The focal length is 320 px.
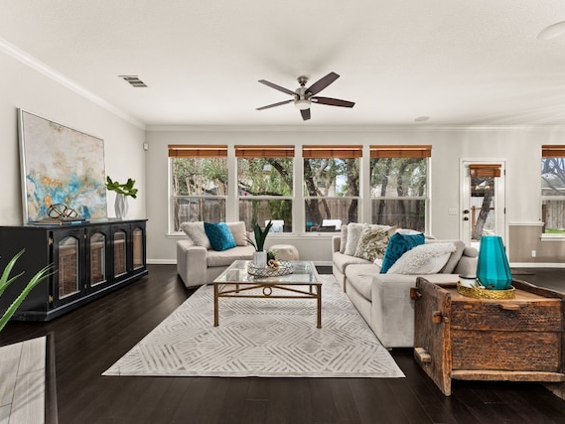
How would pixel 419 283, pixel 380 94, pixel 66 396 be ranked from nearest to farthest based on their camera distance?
pixel 66 396 → pixel 419 283 → pixel 380 94

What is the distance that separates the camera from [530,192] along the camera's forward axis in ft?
19.1

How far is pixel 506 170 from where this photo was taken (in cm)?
582

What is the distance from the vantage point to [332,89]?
162 inches

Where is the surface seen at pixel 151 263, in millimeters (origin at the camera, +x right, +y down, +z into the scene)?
(-2425, 954, 5906)

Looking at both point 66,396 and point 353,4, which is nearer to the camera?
point 66,396

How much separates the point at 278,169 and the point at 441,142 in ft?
9.93

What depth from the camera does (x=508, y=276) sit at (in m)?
1.89

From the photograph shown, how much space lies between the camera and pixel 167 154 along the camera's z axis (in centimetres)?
592

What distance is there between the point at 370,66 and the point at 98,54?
278 centimetres

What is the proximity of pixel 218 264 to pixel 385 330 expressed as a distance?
254cm

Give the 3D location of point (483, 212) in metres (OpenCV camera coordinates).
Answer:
(3.69, 0.00, 5.88)

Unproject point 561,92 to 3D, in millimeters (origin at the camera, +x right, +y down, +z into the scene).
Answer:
(3622, -1547, 4154)

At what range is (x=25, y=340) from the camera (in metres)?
2.53

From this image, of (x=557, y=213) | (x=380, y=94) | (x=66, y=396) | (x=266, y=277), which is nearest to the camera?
(x=66, y=396)

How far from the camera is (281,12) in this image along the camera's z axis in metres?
2.49

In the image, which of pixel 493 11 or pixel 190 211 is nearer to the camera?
pixel 493 11

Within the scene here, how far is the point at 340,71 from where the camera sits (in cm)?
356

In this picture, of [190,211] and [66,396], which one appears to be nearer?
[66,396]

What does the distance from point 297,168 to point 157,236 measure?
2889 mm

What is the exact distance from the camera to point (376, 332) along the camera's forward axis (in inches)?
99.0

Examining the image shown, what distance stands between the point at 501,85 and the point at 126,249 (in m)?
5.27

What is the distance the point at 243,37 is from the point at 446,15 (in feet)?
5.49
